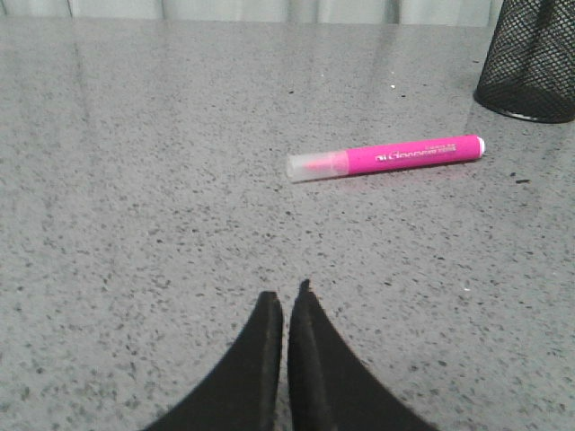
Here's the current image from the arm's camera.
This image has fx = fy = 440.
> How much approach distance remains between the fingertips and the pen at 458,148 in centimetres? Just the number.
17.3
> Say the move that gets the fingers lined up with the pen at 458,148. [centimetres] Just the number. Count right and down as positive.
[11.0, -0.3]
